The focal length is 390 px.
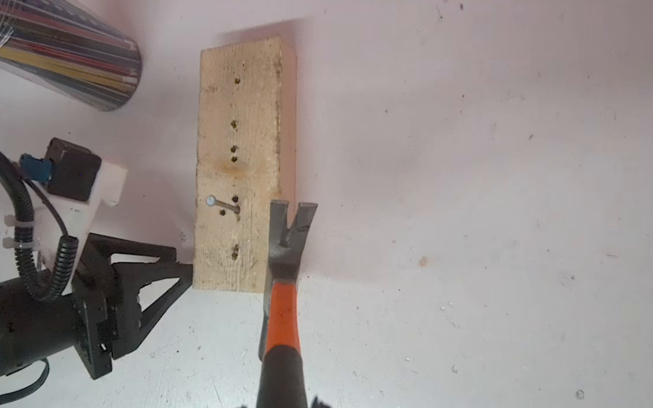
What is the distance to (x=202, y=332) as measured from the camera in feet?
1.194

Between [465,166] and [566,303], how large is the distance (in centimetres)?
11.3

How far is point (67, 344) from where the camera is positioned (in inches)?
10.33

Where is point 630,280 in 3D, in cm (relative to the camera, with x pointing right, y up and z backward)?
(20.1, -4.8, -28.7)

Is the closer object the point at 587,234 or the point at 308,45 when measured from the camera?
the point at 587,234

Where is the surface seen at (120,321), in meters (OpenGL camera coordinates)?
(-0.153, -0.080, -0.274)

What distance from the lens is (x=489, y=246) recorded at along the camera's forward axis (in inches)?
12.23

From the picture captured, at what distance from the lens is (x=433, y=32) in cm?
33.9

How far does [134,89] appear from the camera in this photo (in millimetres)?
413

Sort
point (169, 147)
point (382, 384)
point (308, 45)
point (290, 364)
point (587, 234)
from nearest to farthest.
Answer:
point (290, 364), point (587, 234), point (382, 384), point (308, 45), point (169, 147)

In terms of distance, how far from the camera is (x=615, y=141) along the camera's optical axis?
29.8 cm

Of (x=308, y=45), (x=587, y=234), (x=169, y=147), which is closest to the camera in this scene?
(x=587, y=234)

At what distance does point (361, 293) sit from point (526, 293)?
11.9 centimetres

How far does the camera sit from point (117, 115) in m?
0.418

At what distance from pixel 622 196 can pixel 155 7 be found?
18.05 inches

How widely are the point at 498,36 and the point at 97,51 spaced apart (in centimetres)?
35.9

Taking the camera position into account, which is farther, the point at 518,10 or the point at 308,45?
the point at 308,45

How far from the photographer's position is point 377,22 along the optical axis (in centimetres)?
35.2

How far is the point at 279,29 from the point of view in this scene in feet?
1.236

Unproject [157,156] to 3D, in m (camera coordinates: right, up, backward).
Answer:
(-0.181, 0.047, -0.398)

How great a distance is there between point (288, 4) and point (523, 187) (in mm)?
257

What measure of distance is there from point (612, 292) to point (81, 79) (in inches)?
18.51

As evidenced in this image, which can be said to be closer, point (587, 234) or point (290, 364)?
point (290, 364)
